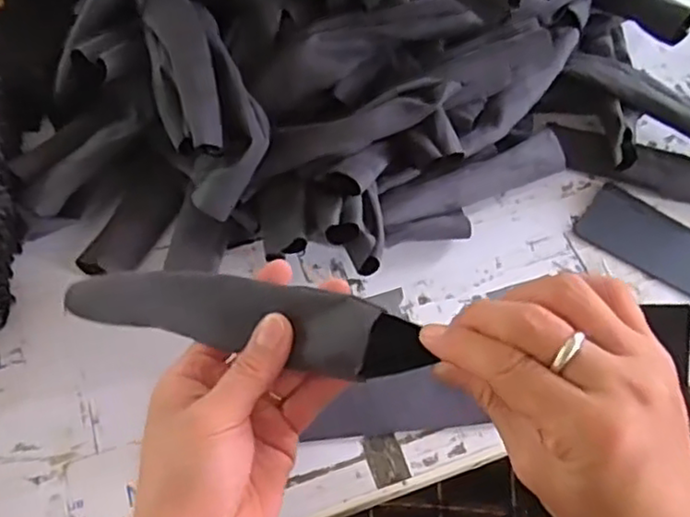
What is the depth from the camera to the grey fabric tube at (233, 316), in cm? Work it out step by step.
Opposite edges: (68, 288), (438, 358)
Real span across the line of sight ≈ 19.0 cm
Apparent span = √((438 − 68)² + (358 − 288)²) = 377 px
Focal length ≈ 670 px
Depth = focal length × real span / apparent span = 670 × 19.0 / 377 = 33.8 cm
